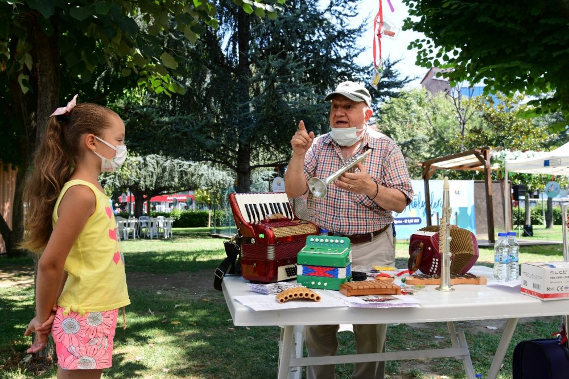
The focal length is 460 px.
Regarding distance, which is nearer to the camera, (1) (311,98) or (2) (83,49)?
(2) (83,49)

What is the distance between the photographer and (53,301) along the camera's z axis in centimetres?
190

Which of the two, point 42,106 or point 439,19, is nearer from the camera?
point 42,106

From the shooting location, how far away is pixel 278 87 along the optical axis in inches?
398

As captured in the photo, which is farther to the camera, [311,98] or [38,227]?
[311,98]

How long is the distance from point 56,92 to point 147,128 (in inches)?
259

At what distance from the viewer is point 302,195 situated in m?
2.93

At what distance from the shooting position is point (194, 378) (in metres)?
3.83

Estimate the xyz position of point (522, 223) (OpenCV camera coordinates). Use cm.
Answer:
(1307, 189, 2505)

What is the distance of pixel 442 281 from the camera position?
2209 millimetres

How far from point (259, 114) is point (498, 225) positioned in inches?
400

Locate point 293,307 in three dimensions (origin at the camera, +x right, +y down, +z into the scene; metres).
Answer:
(0.04, 0.46, 1.78)

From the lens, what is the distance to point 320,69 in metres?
11.2

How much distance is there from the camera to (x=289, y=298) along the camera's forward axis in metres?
1.88

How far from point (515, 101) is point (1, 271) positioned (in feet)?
72.2

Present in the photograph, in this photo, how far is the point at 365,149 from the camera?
2854mm

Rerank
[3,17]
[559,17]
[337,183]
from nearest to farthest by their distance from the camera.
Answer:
[337,183] → [3,17] → [559,17]

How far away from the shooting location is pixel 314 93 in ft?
35.0

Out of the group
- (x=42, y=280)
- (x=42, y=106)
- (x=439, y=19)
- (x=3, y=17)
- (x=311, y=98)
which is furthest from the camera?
(x=311, y=98)

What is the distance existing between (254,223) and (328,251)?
427mm

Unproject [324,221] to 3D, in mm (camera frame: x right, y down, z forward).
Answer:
(254, 200, 2887)

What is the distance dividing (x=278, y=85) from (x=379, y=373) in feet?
26.5

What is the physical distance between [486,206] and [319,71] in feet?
23.0
